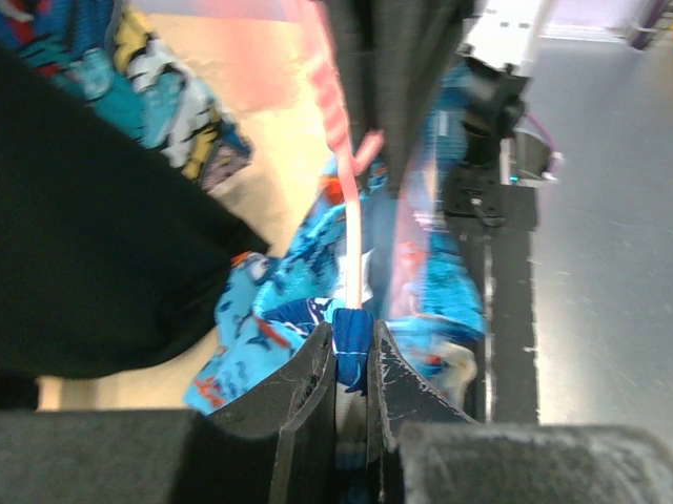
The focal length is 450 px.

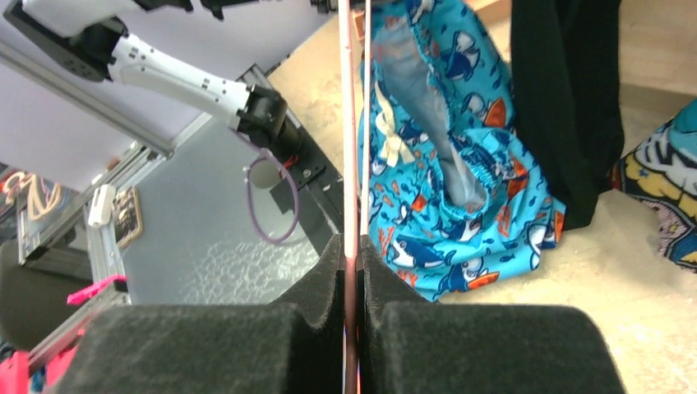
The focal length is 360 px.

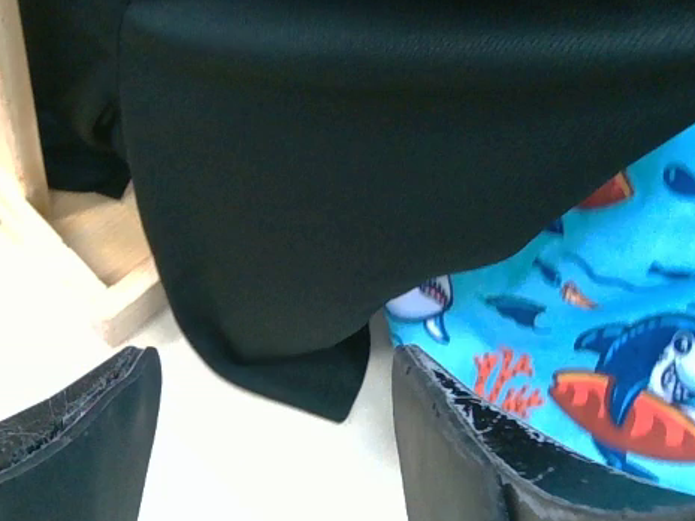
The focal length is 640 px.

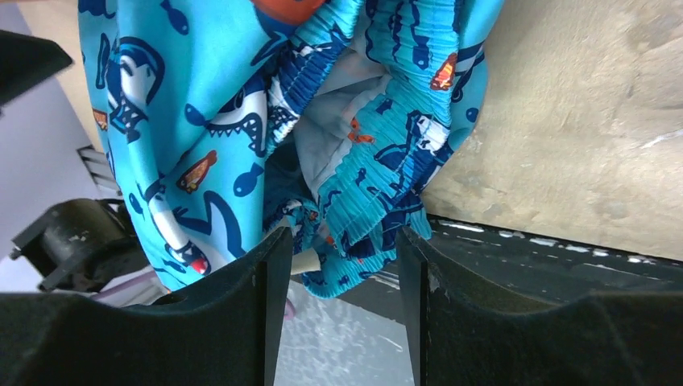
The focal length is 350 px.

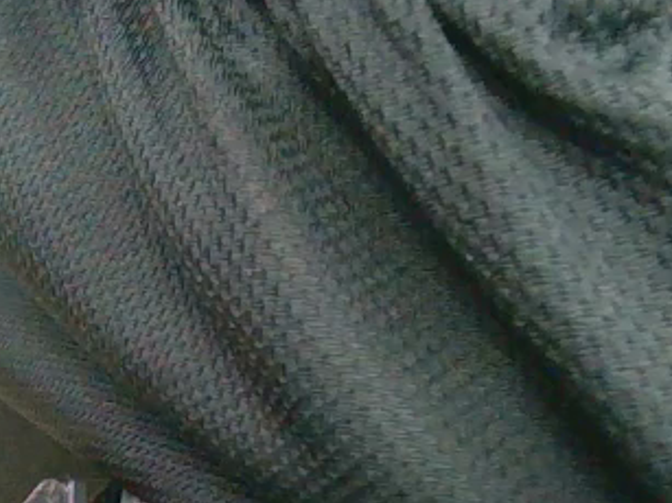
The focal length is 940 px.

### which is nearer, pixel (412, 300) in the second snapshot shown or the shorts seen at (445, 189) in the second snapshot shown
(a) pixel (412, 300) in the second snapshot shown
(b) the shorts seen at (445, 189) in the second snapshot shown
a

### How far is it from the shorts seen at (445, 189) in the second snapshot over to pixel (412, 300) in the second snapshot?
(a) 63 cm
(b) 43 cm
b

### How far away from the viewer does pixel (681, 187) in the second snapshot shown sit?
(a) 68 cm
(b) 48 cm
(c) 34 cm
c

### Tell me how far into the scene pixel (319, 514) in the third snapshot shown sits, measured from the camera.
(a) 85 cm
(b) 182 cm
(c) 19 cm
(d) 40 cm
d

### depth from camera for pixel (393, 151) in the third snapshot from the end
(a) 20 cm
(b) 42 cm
a

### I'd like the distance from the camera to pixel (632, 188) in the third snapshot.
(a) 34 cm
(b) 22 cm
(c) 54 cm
b

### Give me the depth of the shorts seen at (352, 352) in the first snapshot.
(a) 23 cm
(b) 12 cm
b

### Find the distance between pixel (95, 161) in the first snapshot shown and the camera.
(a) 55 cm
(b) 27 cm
b

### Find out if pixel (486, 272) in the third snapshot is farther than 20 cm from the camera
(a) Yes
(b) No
a

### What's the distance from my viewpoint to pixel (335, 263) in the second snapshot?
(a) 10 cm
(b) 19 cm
a

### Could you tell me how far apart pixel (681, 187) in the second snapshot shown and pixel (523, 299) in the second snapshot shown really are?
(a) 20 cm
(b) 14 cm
a

